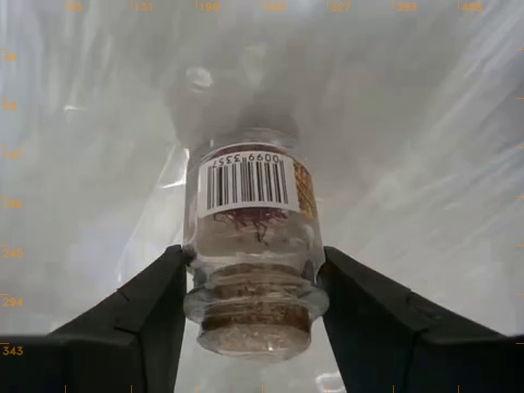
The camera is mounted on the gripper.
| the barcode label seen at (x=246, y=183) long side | 3 cm |
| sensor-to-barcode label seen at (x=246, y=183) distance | 10 cm |
